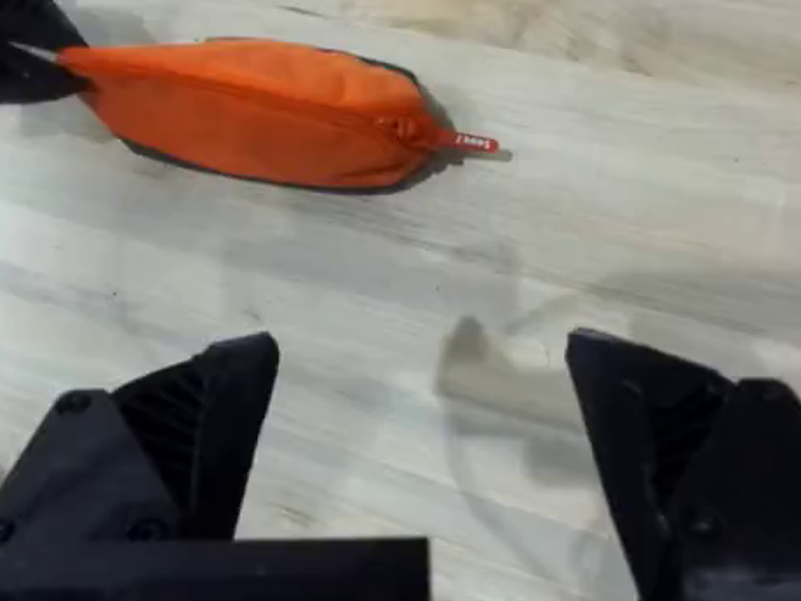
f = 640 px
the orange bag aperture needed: 3 inches
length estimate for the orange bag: 10 inches
